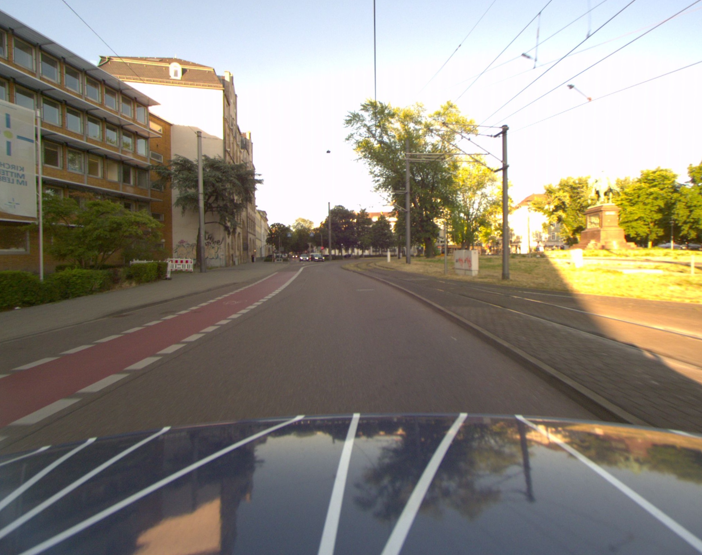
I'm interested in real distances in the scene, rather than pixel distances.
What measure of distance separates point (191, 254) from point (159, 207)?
5.76m

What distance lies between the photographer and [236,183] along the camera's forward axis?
28983mm

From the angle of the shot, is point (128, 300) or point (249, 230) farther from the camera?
point (249, 230)

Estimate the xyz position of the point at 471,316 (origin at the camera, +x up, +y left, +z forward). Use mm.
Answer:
(-894, -2849, 7460)

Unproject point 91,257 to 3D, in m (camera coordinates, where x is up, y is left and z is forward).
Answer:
(0.90, 11.23, 13.89)

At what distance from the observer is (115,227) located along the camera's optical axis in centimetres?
1407

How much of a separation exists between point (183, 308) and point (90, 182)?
22344mm

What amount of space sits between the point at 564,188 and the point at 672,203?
963 inches

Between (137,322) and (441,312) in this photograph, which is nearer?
(441,312)

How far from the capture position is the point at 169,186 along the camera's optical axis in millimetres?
33935

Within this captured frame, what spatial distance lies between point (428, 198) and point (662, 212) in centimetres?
4203

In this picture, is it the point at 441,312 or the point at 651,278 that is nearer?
the point at 441,312

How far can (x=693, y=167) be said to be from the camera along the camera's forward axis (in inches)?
1663

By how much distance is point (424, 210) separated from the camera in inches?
1580

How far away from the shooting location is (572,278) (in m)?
14.4

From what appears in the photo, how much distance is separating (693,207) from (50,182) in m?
71.1

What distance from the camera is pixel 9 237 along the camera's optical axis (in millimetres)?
22677

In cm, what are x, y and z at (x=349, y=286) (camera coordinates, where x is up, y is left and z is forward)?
(-40, 8, 1552)

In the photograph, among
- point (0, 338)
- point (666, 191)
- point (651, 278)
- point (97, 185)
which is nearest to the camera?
point (0, 338)

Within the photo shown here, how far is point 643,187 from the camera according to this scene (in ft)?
167

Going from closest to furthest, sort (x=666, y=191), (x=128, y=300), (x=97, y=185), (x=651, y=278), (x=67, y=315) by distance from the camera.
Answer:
(x=67, y=315) → (x=128, y=300) → (x=651, y=278) → (x=97, y=185) → (x=666, y=191)

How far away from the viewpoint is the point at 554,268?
18854mm

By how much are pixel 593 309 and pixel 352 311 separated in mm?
6473
